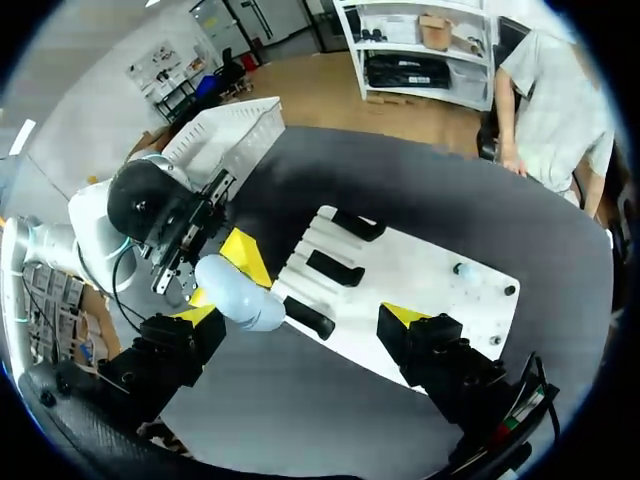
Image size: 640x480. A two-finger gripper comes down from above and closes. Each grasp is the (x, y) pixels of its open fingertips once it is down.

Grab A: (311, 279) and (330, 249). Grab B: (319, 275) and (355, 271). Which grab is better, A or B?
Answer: A

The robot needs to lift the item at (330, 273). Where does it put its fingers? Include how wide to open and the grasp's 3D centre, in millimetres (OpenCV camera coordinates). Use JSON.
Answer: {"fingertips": [[328, 289], [345, 257]], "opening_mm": 43, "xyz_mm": [33, 46, 239]}

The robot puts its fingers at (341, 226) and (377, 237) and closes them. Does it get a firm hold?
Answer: No

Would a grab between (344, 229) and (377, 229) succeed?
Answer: No

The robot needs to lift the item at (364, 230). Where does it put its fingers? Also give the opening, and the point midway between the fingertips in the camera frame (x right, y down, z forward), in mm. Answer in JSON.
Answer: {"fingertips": [[352, 243], [367, 215]], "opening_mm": 41, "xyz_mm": [63, -5, 253]}

